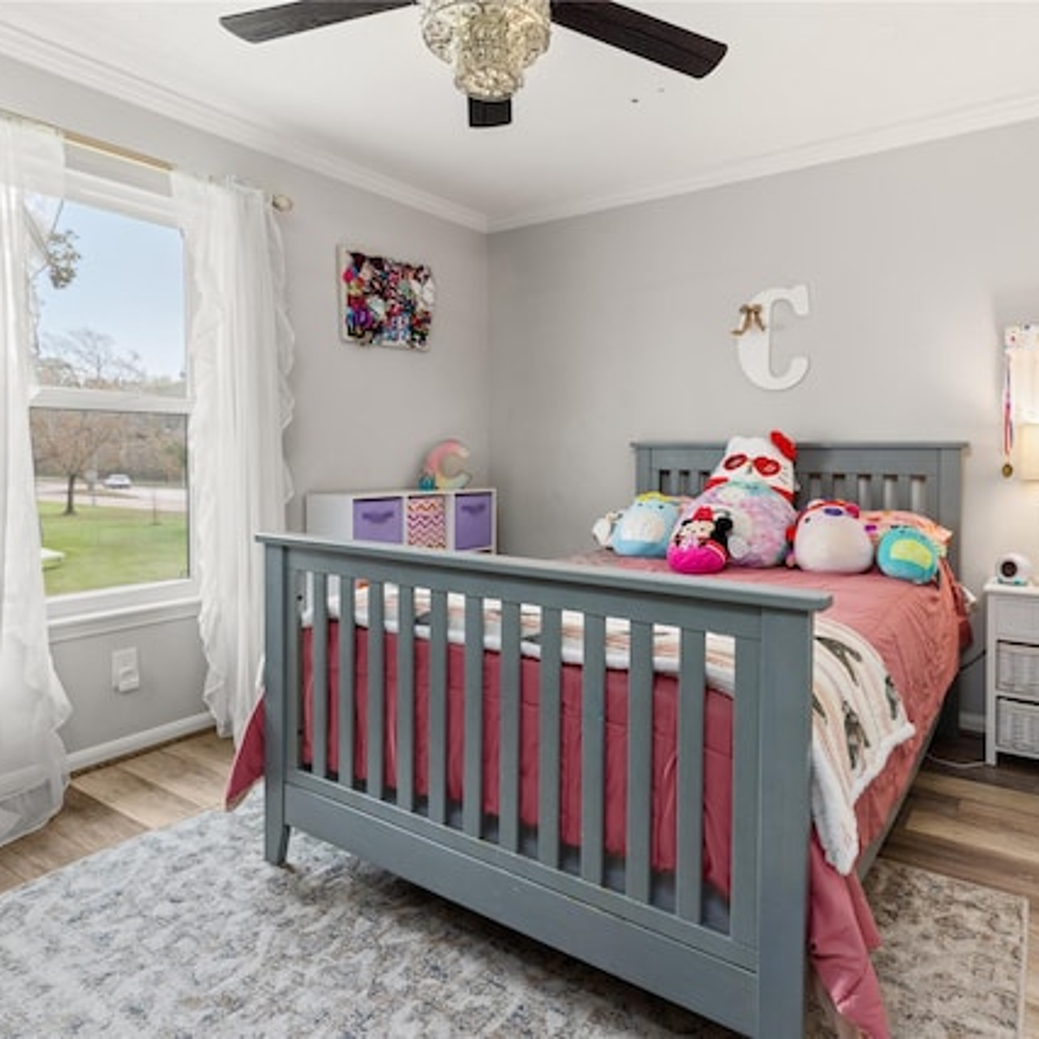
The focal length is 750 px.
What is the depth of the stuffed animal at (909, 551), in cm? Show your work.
Edge pixels: (875, 555), (942, 555)
Real size ≈ 22.8 cm
Size in the image = 942 - 875 = 67 px
Distance = focal length * real size / size in the image = 750 * 22.8 / 67 = 255.2 cm
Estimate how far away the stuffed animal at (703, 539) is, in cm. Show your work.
Edge pixels: (700, 505), (700, 574)
Real size ≈ 26.1 cm
Size in the image = 574 - 505 = 69 px
Distance = focal length * real size / size in the image = 750 * 26.1 / 69 = 283.7 cm
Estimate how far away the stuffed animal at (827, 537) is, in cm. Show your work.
Edge pixels: (792, 537), (875, 537)
Real size ≈ 30.3 cm
Size in the image = 875 - 792 = 83 px
Distance = focal length * real size / size in the image = 750 * 30.3 / 83 = 273.8 cm
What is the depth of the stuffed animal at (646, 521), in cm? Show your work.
Edge pixels: (656, 492), (631, 557)
Real size ≈ 29.1 cm
Size in the image = sqrt((656 - 631)^2 + (557 - 492)^2) = 70 px
Distance = focal length * real size / size in the image = 750 * 29.1 / 70 = 311.8 cm
